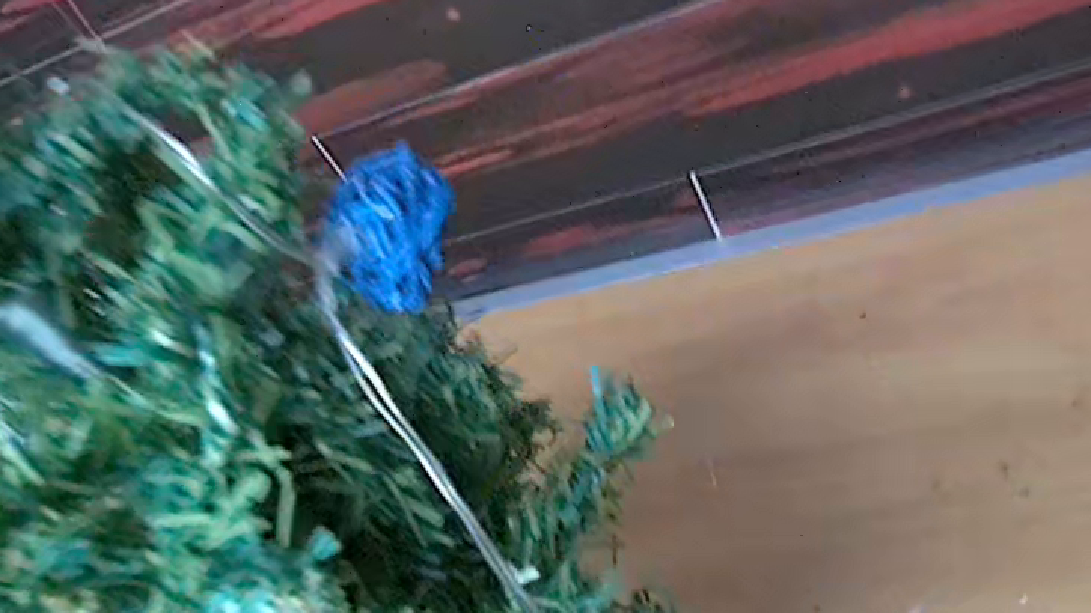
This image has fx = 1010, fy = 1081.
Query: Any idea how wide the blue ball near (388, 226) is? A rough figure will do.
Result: 2 centimeters.
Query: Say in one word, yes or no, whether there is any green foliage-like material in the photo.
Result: Yes
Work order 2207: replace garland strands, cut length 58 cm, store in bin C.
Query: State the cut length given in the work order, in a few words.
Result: 58 cm
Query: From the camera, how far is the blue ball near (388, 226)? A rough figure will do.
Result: 20 centimeters.
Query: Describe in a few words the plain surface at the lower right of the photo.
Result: A tan, wood-like surface
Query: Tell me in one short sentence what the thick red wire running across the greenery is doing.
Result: The wire across the greenery is silvery, not red, and it runs diagonally over it.
